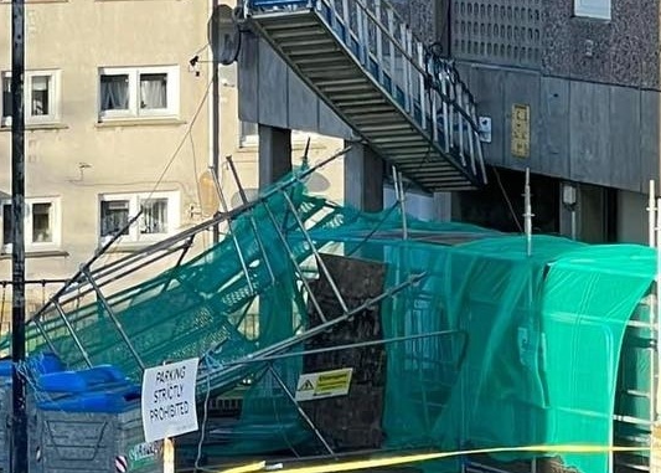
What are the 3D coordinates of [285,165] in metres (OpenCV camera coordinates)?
(-0.63, -1.00, 42.24)

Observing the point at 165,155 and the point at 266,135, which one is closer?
the point at 266,135

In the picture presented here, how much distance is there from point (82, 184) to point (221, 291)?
84.8 feet

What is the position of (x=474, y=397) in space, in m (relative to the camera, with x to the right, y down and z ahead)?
(1.49, 1.67, 30.79)

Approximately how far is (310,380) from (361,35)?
4.95 metres

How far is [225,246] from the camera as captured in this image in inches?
1312

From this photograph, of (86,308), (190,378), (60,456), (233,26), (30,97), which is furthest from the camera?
(30,97)

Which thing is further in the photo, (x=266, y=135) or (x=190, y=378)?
(x=266, y=135)

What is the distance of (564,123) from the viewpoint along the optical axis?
33.0m

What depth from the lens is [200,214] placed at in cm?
5974

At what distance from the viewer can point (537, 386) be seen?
29.8 meters

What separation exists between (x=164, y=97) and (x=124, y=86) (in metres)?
0.91

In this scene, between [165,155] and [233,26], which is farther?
[165,155]

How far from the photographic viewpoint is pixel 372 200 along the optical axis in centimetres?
3747

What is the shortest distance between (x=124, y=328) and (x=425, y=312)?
334cm

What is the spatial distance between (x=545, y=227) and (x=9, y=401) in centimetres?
914

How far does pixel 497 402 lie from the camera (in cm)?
3046

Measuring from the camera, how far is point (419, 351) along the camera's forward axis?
3164cm

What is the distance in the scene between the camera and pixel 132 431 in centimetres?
2746

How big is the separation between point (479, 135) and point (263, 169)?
796 centimetres

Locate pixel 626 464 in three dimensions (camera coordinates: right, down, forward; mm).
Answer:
(2972, 2288, 29727)

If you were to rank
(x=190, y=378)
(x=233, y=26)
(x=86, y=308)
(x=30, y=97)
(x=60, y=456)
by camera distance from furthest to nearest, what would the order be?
(x=30, y=97), (x=233, y=26), (x=86, y=308), (x=60, y=456), (x=190, y=378)

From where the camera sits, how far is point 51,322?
32.4 meters
